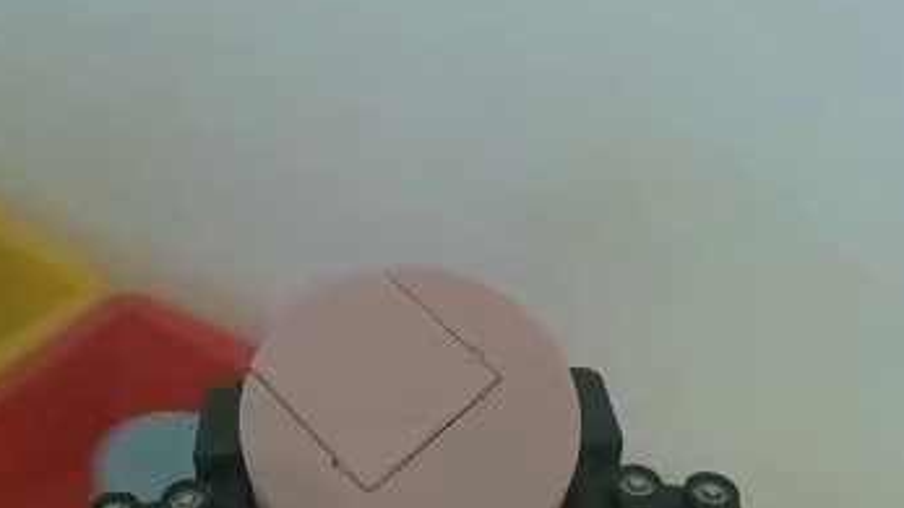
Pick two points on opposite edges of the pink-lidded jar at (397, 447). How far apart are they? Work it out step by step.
True size ≈ 5.0 cm
Endpoints: (245, 459), (580, 434)
Size in the image = √((580 - 245)² + (459 - 434)²) = 336 px
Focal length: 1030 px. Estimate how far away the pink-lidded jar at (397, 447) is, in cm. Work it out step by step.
Distance = focal length · true size / size in the image = 1030 · 5.0 / 336 = 15.3 cm
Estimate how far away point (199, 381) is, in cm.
41.6
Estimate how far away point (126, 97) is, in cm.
43.7
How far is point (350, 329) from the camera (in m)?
0.161
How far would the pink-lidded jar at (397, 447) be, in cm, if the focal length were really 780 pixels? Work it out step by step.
Distance = focal length · true size / size in the image = 780 · 5.0 / 336 = 11.6 cm
